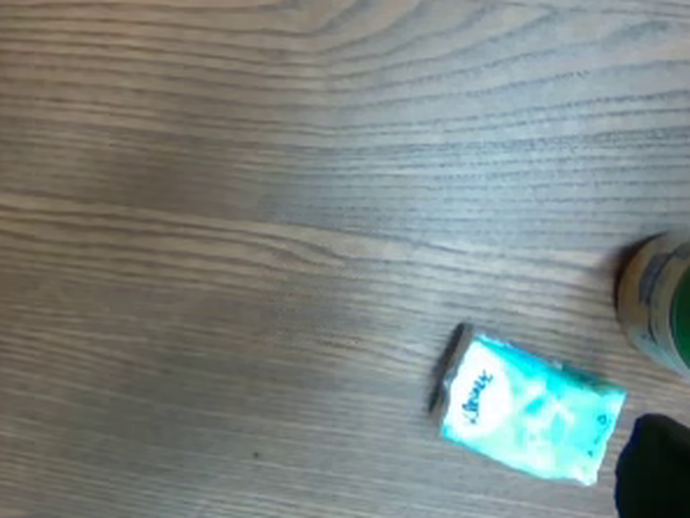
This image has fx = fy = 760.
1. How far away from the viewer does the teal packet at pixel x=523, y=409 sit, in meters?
0.343 meters.
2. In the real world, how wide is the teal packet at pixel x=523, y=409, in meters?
Something like 0.050 meters.
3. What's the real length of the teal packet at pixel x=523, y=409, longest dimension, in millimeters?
It's 77 millimeters long.
